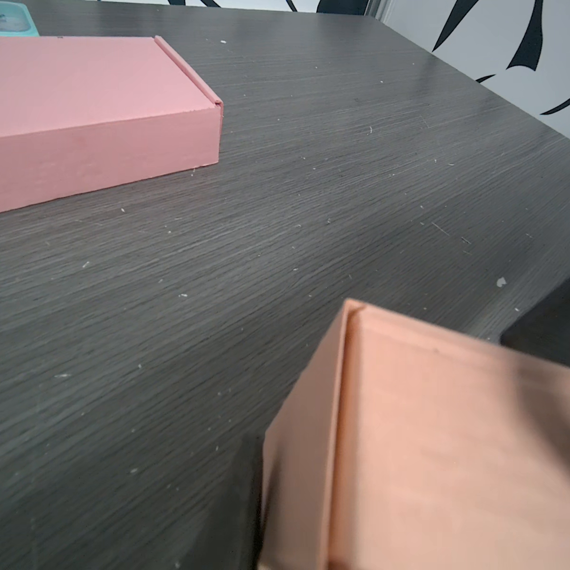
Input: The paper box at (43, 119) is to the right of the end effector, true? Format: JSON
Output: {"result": false}
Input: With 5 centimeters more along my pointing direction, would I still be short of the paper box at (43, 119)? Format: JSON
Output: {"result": true}
